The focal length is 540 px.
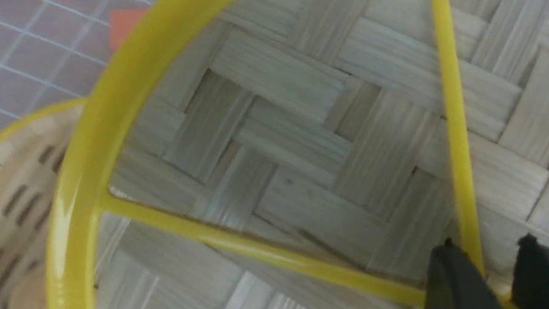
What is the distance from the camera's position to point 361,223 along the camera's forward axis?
14.9 centimetres

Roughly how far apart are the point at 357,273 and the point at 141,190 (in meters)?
0.067

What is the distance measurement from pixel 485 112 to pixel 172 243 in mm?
95

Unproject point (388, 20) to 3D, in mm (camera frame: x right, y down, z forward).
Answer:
(32, -38, 156)

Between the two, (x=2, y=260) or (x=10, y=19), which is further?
(x=10, y=19)

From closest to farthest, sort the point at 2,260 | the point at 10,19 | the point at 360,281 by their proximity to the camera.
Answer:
1. the point at 360,281
2. the point at 2,260
3. the point at 10,19

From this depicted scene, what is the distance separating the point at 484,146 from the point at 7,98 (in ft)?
1.530

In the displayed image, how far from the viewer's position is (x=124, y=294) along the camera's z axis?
0.162m

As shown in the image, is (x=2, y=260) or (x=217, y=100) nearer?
(x=217, y=100)

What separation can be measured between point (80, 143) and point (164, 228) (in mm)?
36

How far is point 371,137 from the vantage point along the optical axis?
5.93 inches

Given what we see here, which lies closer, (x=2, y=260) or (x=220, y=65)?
(x=220, y=65)

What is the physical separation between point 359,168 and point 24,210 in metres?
0.344

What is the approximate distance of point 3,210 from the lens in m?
0.414

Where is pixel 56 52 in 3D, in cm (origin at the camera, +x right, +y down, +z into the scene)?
(-20.7, -9.7, 52.3)

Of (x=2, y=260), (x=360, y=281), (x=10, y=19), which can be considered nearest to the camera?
(x=360, y=281)

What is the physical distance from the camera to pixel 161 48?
0.164 m

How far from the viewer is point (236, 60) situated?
160mm

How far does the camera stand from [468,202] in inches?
5.59

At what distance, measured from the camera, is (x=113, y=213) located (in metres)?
0.163

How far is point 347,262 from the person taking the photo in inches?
5.86

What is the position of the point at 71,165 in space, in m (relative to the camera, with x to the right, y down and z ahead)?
(-0.061, 0.003, 0.164)

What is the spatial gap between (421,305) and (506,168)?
0.140 ft
